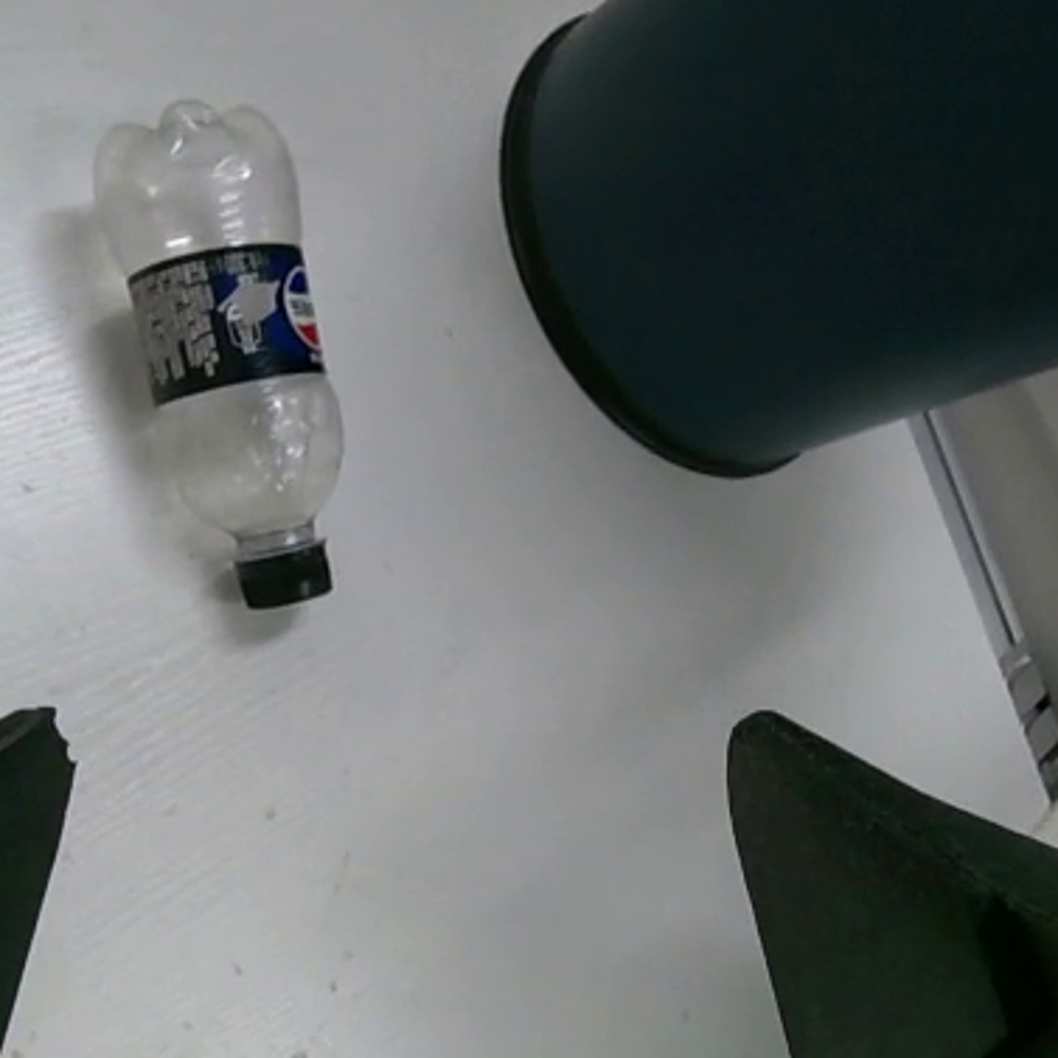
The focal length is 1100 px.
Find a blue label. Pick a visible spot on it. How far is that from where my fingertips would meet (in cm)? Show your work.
Where the fingertips would meet: pixel (394, 733), depth ≈ 14.9 cm
Blue label: pixel (225, 315), depth ≈ 32.9 cm
Ahead = object depth - fingertip depth = 32.9 - 14.9 = 18.0 cm
Right of the fingertips ≈ -5.8 cm
Down from the fingertips ≈ -10.5 cm
Total distance = √(ahead² + right² + down²) = √(18.0² + (-5.8)² + (-10.5)²) = 21.6 cm
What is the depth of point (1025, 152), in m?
0.32
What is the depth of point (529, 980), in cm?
42.0
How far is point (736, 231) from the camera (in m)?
0.40
